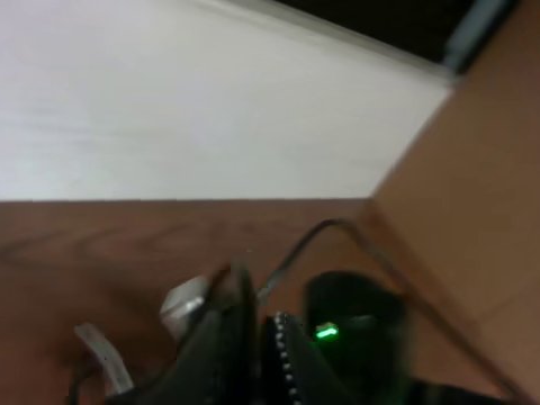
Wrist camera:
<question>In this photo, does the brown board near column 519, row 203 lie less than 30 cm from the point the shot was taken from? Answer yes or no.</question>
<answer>no</answer>
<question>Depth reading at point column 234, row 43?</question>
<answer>Looks like 52.8 cm.</answer>
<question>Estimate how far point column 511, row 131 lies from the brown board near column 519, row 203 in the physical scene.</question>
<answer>Best guess: 15.2 cm.</answer>
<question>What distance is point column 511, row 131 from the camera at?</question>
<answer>78.9 cm.</answer>
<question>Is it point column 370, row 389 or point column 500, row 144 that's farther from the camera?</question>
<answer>Point column 500, row 144, by depth.</answer>
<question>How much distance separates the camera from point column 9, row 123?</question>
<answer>45.5 cm.</answer>
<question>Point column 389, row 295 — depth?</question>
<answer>Its depth is about 24.4 cm.</answer>
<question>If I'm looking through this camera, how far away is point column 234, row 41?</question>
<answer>Around 52.5 cm.</answer>
